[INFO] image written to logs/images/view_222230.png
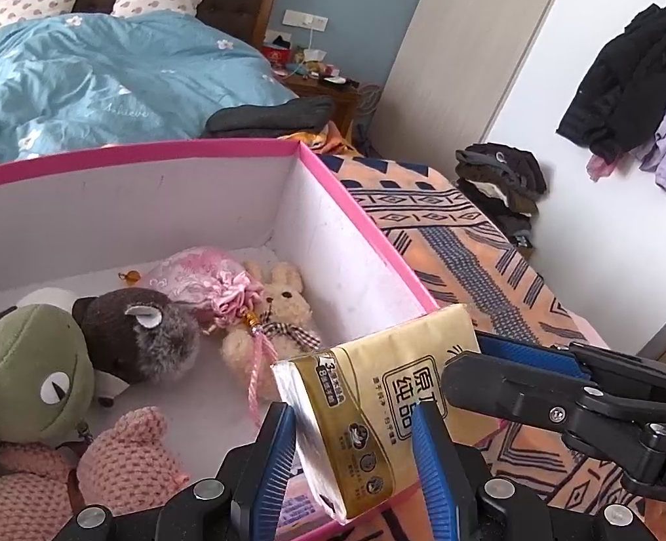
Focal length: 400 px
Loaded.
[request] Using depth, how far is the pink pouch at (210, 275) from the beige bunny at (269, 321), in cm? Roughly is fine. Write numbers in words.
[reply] Five centimetres
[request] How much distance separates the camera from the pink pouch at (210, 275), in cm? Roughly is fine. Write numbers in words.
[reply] Twenty-five centimetres
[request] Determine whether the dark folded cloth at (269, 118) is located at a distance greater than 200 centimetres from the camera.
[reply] No
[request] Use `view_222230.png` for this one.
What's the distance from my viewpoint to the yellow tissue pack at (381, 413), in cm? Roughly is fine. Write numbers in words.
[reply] Eleven centimetres
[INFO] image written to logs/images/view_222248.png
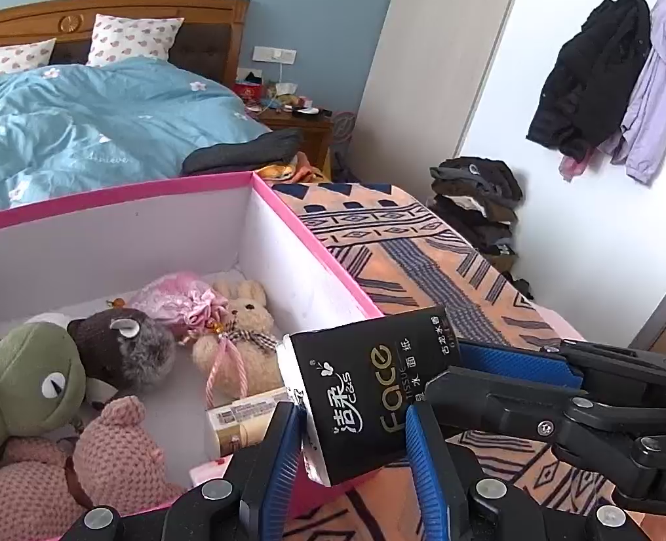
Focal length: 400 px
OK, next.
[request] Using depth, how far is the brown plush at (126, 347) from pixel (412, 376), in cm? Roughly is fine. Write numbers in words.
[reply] Eighteen centimetres
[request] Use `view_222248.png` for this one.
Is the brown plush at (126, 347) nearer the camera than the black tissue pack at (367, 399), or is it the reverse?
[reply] The black tissue pack
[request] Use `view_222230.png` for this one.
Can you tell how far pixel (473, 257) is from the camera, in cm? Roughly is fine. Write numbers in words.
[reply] Forty-five centimetres
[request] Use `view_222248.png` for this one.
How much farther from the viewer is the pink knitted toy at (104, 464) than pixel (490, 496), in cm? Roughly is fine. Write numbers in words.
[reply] Nine centimetres
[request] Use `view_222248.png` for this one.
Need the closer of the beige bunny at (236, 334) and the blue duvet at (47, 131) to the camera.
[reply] The beige bunny
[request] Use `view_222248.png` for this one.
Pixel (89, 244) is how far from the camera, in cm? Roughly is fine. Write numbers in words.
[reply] Twenty-eight centimetres
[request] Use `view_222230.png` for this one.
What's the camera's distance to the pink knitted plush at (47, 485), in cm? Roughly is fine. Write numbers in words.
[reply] Thirteen centimetres
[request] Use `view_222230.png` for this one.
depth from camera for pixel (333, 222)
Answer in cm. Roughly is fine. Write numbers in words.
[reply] Twenty-seven centimetres
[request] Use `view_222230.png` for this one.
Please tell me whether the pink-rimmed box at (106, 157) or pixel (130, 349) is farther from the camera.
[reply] The pink-rimmed box at (106, 157)
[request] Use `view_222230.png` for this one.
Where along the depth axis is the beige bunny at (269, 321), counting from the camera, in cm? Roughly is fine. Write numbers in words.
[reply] Twenty-five centimetres
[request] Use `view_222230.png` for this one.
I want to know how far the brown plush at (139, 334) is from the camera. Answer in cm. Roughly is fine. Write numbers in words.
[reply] Nineteen centimetres
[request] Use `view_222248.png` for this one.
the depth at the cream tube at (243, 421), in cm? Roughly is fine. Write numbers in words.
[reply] Twenty centimetres
